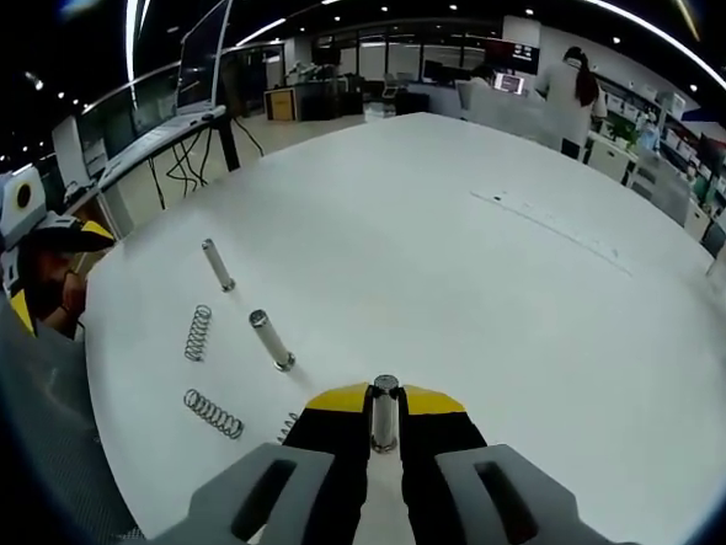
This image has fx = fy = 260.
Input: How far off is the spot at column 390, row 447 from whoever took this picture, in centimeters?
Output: 13.5 cm
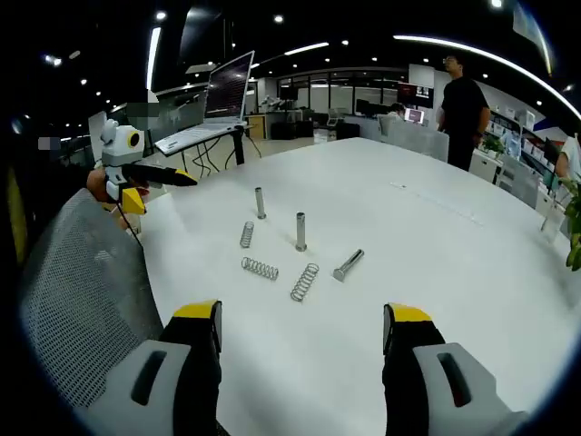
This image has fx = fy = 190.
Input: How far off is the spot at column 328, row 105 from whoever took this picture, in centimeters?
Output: 491.1 cm
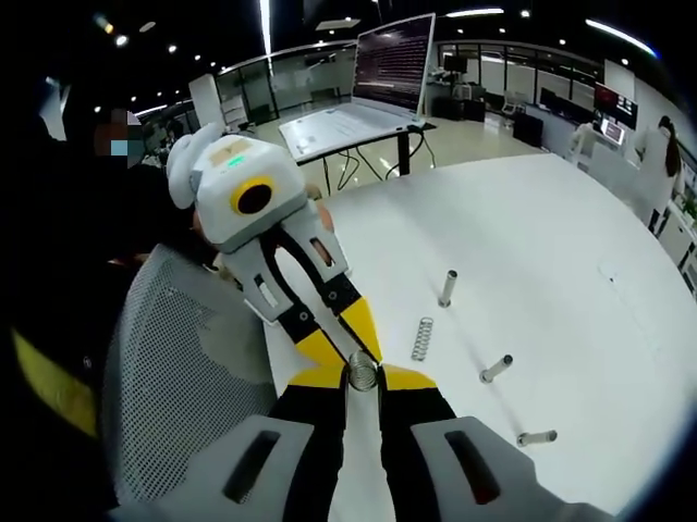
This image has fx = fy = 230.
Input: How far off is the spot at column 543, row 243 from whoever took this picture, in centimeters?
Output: 32.5 cm
